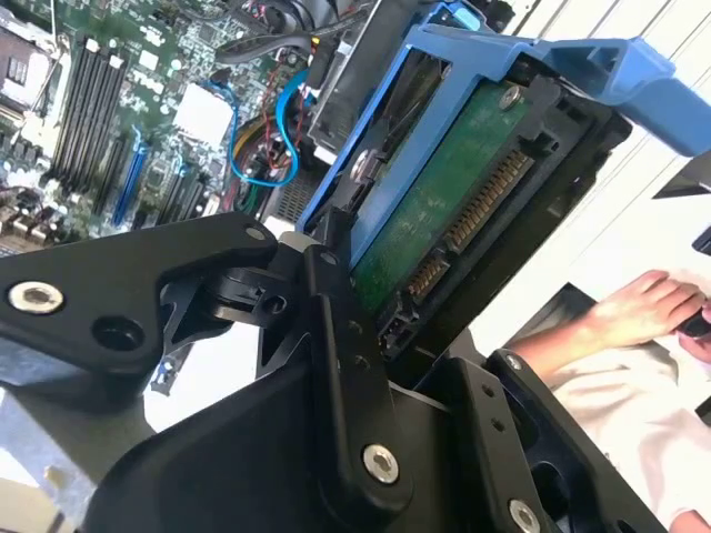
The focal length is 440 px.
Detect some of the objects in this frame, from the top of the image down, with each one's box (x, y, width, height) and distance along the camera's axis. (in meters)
green computer motherboard: [0, 0, 303, 253], 0.409 m
blue cable: [228, 70, 80, 118], 0.307 m

